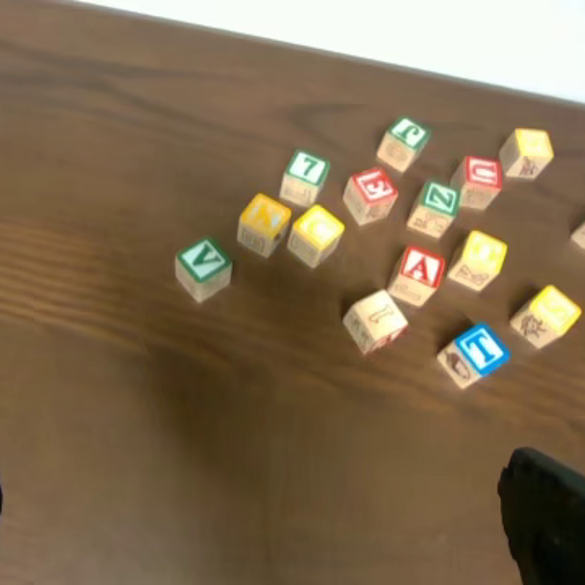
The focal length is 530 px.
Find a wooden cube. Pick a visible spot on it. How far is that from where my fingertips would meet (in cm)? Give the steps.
Where the fingertips would meet: at (241, 479), depth: about 9.5 cm
Wooden cube: at (316, 234), depth: about 39.1 cm
Ahead = object depth - fingertip depth = 39.1 - 9.5 = 29.6 cm
Right of the fingertips: about 5.2 cm
Down from the fingertips: about -7.7 cm
Total distance = sqrt(ahead^2 + right^2 + down^2) = sqrt(29.6^2 + 5.2^2 + (-7.7)^2) = 31.0 cm
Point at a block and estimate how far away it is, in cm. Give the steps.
Pixel: (374, 319)
Edge pixels: (353, 336), (397, 306)
Size in the image = sqrt((397 - 353)^2 + (336 - 306)^2) = 53 px
True size: about 3.7 cm
Depth = focal length * true size / size in the image = 530 * 3.7 / 53 = 37.0 cm
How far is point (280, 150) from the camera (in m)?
0.47
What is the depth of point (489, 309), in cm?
41.2
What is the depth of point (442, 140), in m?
0.49
